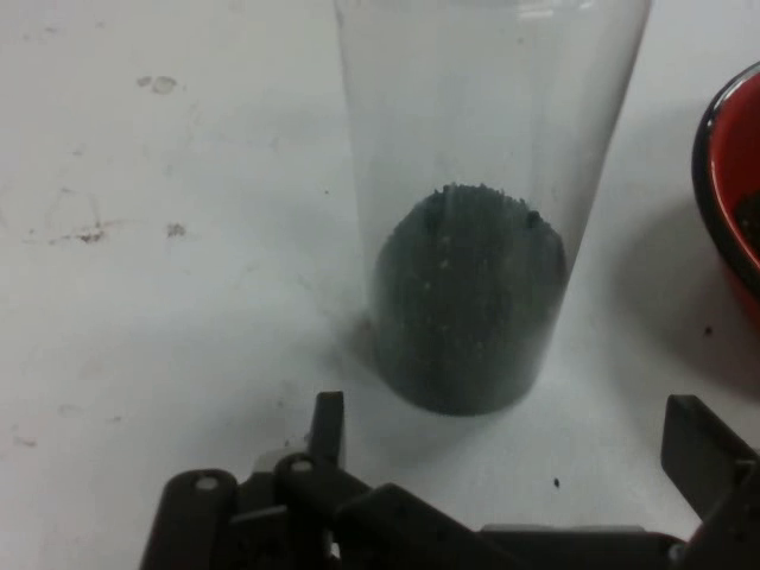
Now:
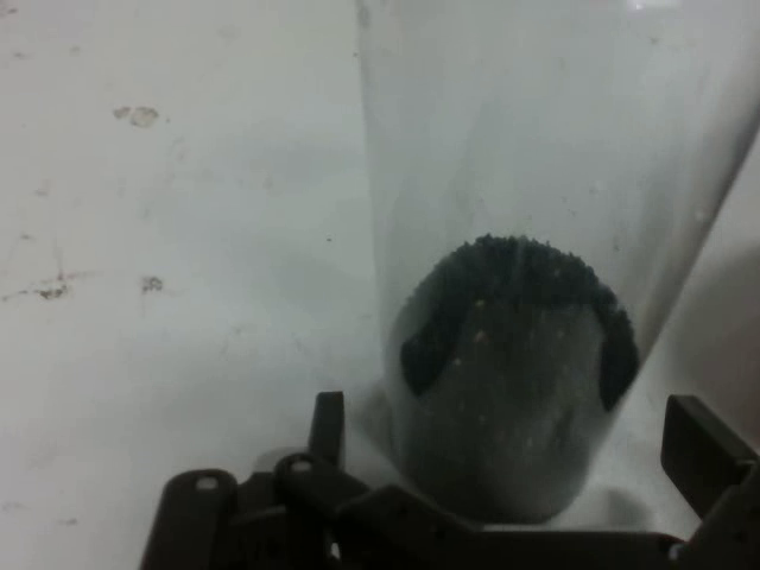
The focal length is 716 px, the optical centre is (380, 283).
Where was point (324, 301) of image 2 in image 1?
[321, 244]
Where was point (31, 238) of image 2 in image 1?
[70, 191]
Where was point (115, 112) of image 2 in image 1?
[138, 81]
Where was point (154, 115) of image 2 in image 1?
[173, 83]
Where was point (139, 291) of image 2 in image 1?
[165, 236]
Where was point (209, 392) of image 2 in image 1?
[226, 318]
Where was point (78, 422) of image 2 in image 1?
[118, 342]
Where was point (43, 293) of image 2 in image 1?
[83, 238]
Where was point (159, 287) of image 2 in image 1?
[182, 233]
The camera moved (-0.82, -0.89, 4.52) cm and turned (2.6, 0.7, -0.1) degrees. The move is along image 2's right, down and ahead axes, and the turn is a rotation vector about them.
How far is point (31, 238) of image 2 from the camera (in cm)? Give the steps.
Same point in image 1: (70, 191)
Lens distortion: small
With the camera's turn undone = (70, 191) rotated by (-2.6, -0.7, 0.1) degrees = (61, 223)
Shift in x = 61 - 31 = 30 px
Pixels from centre = 61 - 380 = -319 px
Depth = (focal length * move right - pixels from centre * move ahead) / shift = (716 * (-0.82) - (-319) * 4.52) / 30 = (-587.12 - (-1441.88)) / 30 = 854.76 / 30 = 28.5 cm
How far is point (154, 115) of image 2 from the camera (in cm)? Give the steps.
Same point in image 1: (173, 83)
Lens distortion: small
With the camera's turn undone = (173, 83) rotated by (-2.6, -0.7, 0.1) degrees = (166, 117)
Shift in x = 166 - 154 = 12 px
Pixels from centre = 166 - 380 = -214 px
Depth = (focal length * move right - pixels from centre * move ahead) / shift = (716 * (-0.82) - (-214) * 4.52) / 12 = (-587.12 - (-967.28)) / 12 = 380.16 / 12 = 31.7 cm
